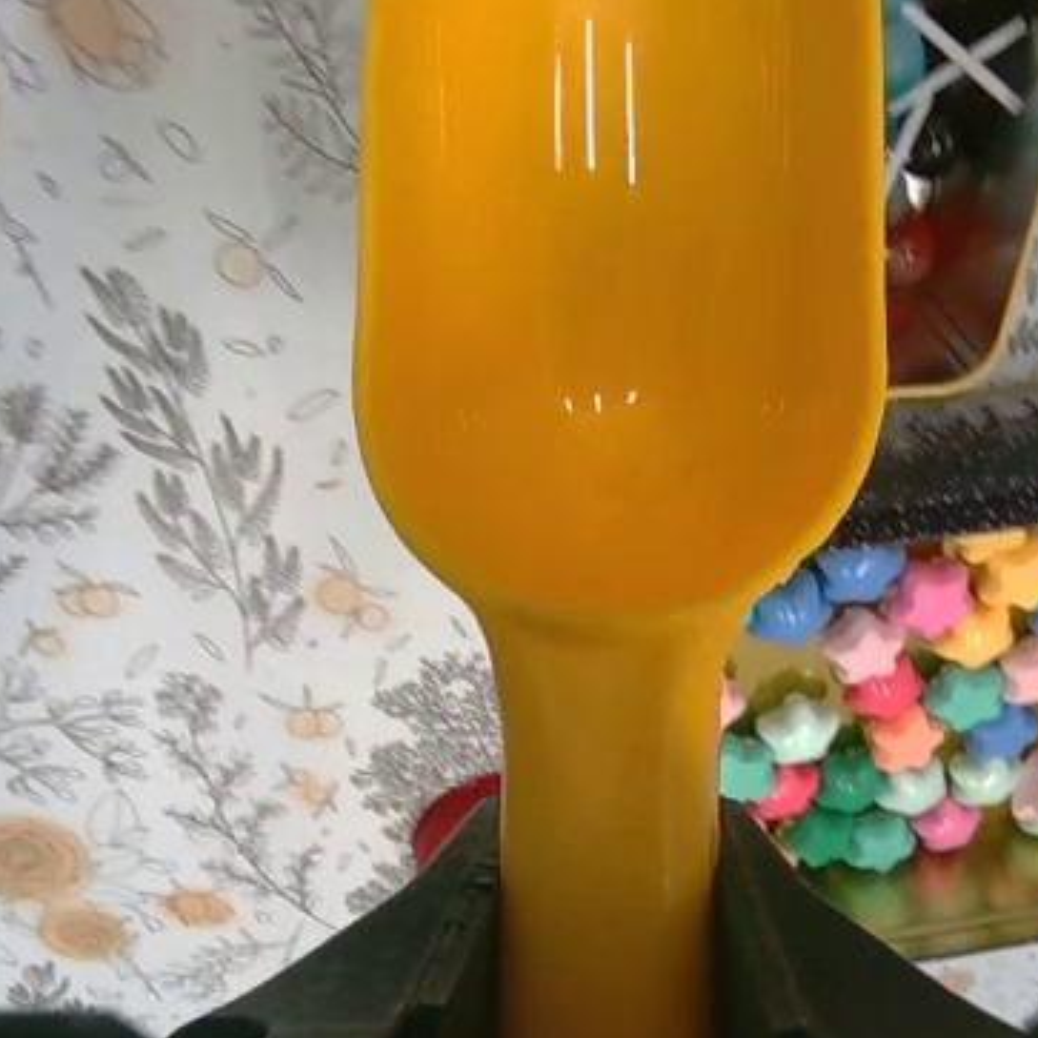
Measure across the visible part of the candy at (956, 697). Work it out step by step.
Physical size ≈ 2.2 cm
Edge pixels: (927, 697), (1002, 697)
Apparent size = 1002 - 927 = 75 px
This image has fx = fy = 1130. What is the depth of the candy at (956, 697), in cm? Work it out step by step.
Distance from the camera = focal length * physical size / apparent size = 1130 * 2.2 / 75 = 33.1 cm
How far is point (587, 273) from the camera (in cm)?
10.5
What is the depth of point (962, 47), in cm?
20.8
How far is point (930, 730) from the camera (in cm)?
33.6
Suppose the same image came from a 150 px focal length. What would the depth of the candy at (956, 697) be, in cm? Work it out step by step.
Distance from the camera = focal length * physical size / apparent size = 150 * 2.2 / 75 = 4.4 cm
